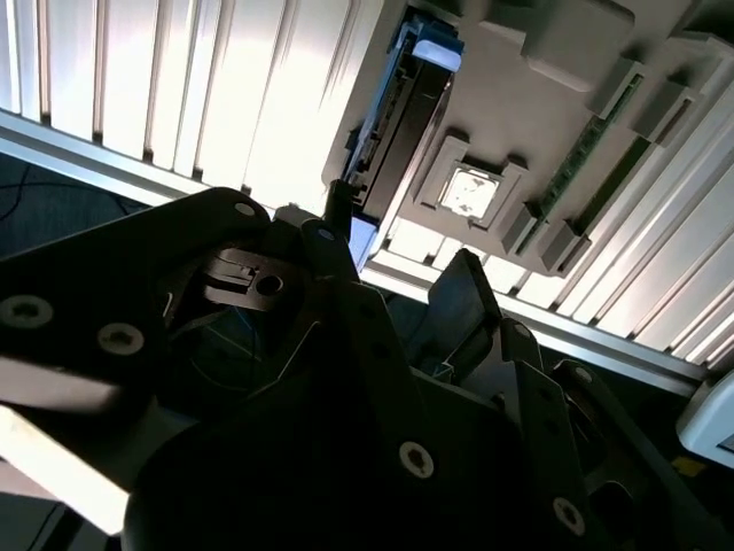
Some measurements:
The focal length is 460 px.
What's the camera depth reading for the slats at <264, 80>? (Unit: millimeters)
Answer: around 315 millimetres
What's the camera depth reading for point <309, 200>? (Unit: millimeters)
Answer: around 360 millimetres
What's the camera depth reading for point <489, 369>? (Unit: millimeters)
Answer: around 111 millimetres
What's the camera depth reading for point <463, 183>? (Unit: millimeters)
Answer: around 322 millimetres
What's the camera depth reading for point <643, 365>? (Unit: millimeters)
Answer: around 423 millimetres
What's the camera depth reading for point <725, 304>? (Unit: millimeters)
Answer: around 377 millimetres
